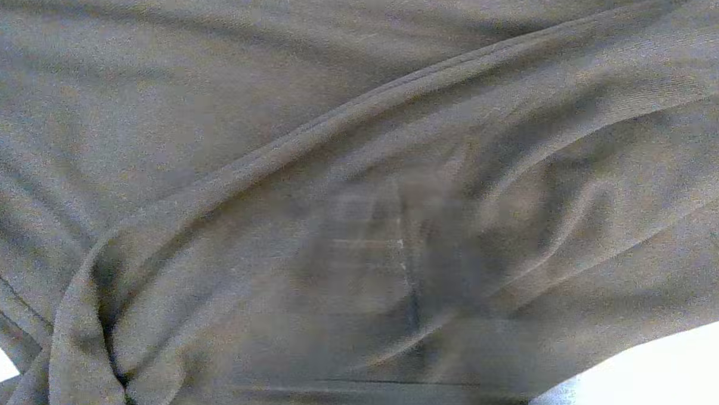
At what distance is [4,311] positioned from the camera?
0.18m

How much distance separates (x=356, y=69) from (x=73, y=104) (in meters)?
0.12

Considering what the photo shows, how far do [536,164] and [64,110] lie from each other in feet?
0.66

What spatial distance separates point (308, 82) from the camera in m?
0.16

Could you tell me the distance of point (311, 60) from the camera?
159mm

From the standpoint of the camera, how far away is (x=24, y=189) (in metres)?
0.17

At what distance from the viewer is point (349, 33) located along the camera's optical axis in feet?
0.52

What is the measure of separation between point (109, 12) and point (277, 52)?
6.7 cm

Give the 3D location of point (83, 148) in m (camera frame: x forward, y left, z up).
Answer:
(0.169, 0.119, 0.023)

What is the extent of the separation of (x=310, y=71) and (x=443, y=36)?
0.183 feet

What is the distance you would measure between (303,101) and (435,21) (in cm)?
6.3

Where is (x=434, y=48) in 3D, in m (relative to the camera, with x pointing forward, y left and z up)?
(0.159, -0.031, 0.063)

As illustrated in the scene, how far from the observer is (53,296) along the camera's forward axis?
17.9 cm

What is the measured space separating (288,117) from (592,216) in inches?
5.29

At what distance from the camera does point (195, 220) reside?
0.17 metres

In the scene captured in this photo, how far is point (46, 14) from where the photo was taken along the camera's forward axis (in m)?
0.16

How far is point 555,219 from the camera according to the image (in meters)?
0.16

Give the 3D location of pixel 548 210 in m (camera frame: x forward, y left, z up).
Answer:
(0.162, -0.080, -0.003)
